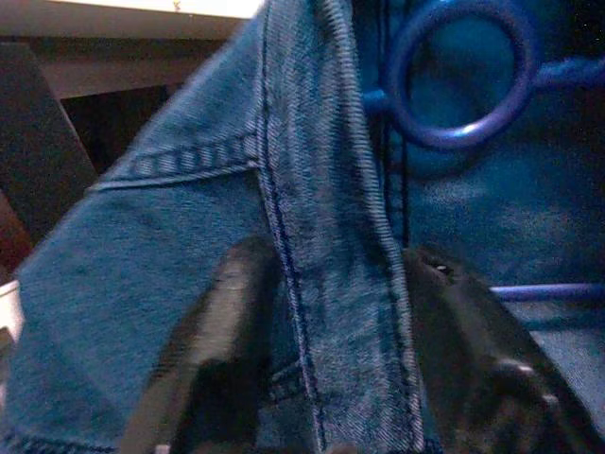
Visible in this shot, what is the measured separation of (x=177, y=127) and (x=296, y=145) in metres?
0.034

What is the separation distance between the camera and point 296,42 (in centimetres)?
9.9

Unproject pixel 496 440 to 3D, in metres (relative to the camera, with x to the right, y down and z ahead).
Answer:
(0.032, 0.036, 0.064)

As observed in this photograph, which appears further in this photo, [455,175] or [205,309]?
[455,175]

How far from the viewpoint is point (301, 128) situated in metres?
0.106

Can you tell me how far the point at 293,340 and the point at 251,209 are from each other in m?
0.038

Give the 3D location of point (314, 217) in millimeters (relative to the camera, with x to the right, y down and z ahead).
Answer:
(2, -2, 108)

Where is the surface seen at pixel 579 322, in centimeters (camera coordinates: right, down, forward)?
(8.6, 3.0, 12.1)

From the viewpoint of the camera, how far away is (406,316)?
0.096m

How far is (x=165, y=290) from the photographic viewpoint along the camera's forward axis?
0.117m

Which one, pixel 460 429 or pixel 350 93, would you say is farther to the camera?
pixel 350 93

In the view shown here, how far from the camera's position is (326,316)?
103mm

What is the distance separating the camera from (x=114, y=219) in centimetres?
11.4

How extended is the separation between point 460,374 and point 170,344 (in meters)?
0.050

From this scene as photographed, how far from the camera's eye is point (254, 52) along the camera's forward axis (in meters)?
0.101

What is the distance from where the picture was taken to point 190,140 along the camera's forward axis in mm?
108

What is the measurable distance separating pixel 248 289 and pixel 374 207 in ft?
0.156

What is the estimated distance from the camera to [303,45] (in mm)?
98

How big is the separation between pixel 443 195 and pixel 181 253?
0.086m

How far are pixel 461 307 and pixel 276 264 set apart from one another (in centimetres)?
4.1

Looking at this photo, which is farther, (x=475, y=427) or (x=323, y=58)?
(x=323, y=58)
